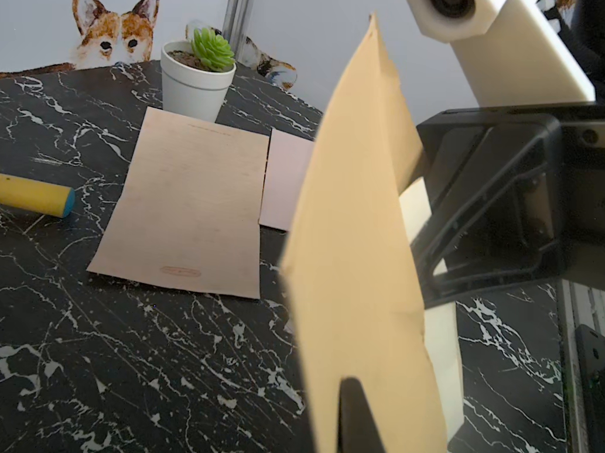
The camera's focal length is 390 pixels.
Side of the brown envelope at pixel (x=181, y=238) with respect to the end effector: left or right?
left
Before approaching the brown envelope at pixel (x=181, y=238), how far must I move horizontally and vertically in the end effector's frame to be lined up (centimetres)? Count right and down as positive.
-14.9, 12.8
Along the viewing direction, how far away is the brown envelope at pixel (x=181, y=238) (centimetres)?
37.1
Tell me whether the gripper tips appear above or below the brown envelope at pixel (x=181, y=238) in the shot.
below
